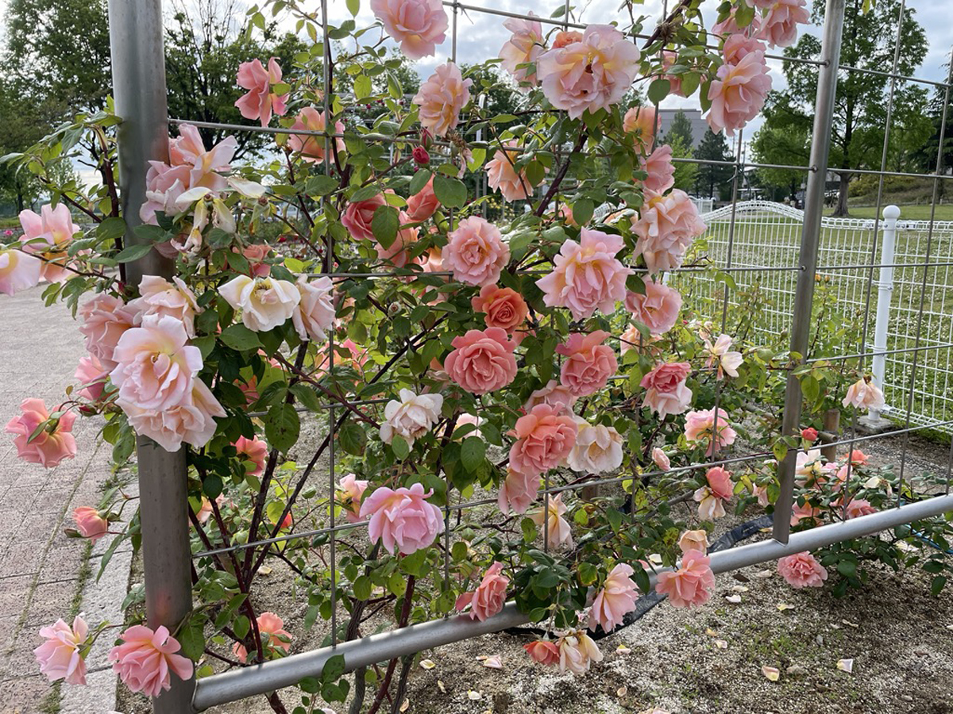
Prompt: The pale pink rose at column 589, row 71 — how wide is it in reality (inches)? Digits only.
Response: 3.9

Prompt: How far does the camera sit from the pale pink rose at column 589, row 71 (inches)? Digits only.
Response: 36.2

